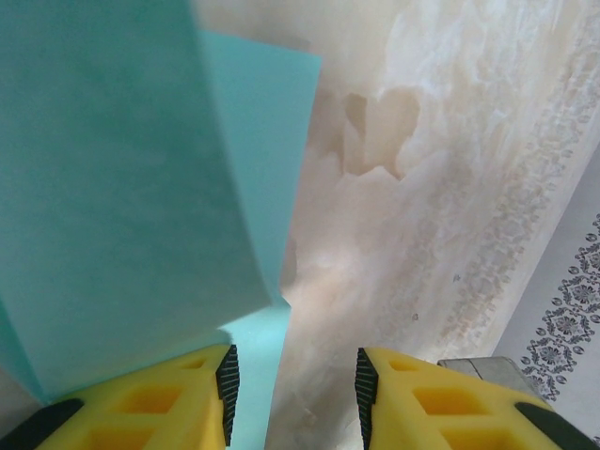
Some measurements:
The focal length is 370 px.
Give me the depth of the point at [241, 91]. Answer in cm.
6.6 centimeters
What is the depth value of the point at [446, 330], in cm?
27.8 centimeters
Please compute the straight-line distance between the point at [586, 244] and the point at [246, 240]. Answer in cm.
70.2 centimeters
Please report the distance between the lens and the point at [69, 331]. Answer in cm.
5.9 centimeters
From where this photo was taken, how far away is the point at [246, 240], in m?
0.081 meters
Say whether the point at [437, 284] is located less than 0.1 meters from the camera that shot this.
No
